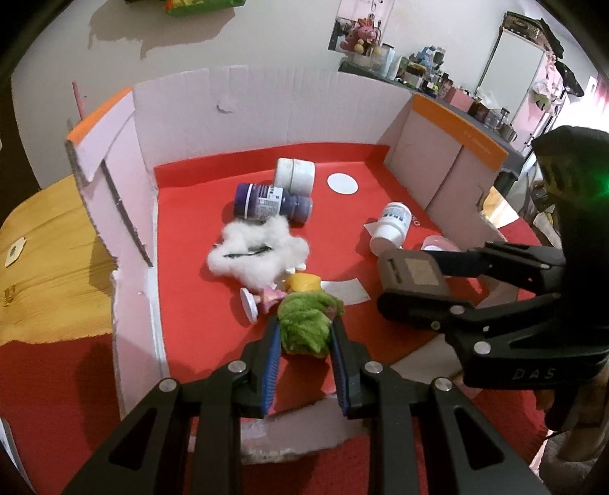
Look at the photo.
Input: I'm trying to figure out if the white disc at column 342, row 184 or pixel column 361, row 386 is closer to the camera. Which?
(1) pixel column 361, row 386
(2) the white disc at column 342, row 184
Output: 1
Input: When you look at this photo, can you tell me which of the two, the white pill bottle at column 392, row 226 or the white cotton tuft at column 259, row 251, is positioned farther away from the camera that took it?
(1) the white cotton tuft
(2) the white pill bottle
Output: 2
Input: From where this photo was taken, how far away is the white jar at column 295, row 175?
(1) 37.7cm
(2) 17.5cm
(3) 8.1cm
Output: 2
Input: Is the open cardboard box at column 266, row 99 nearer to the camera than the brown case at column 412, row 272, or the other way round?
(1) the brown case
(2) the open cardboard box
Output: 1
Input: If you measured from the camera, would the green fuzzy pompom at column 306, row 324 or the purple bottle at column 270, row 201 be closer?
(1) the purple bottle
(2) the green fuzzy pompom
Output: 2
